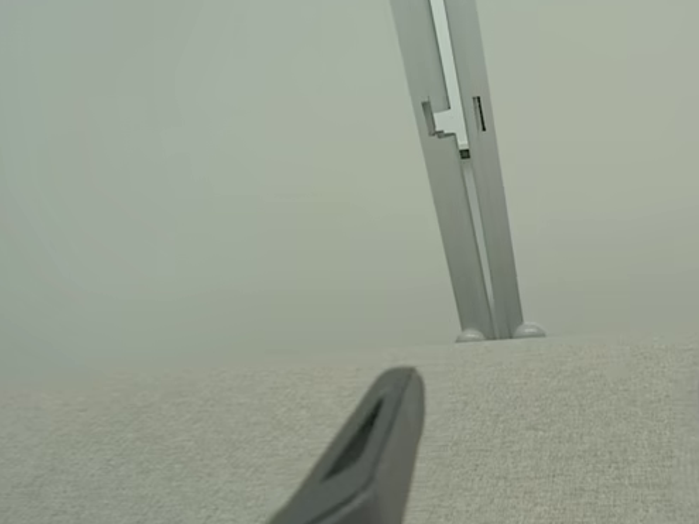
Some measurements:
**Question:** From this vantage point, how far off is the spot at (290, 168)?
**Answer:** 83 centimetres

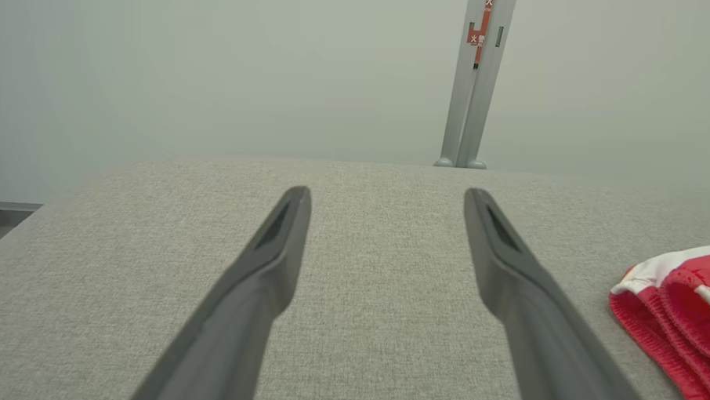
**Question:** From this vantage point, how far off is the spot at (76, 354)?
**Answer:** 23 centimetres

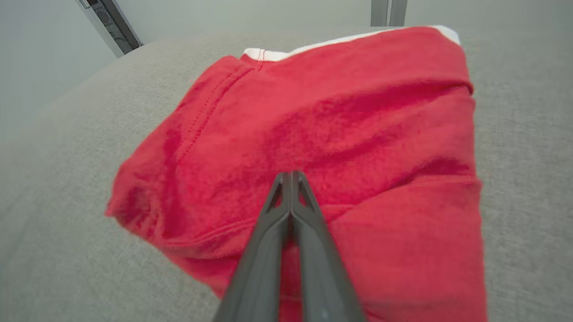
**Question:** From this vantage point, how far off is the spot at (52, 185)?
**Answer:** 21 centimetres

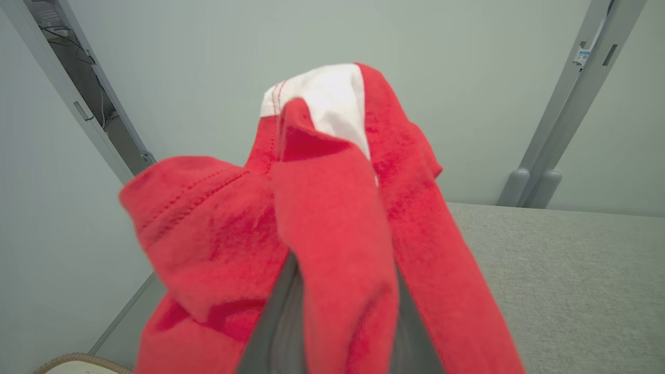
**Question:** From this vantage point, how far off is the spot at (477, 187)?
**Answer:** 59 centimetres

